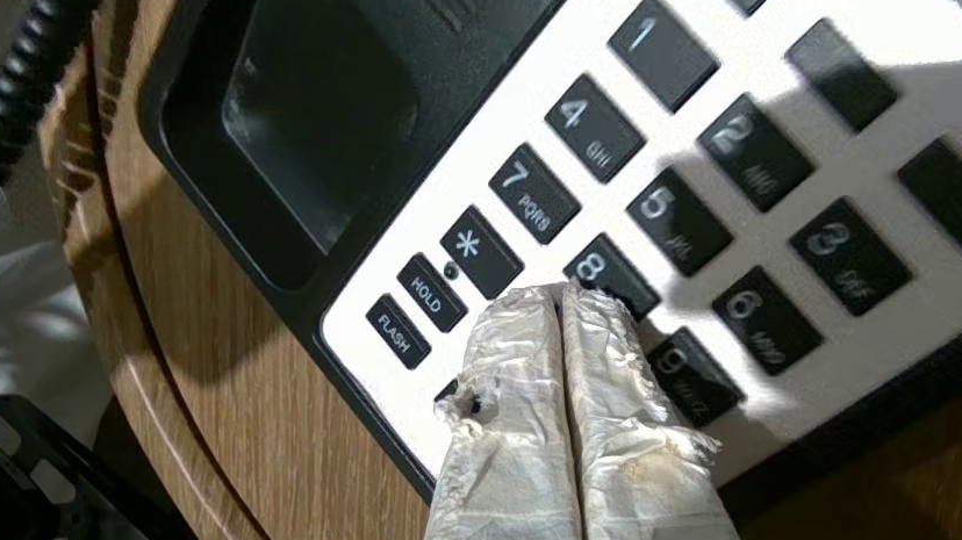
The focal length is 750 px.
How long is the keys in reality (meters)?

0.015 m.

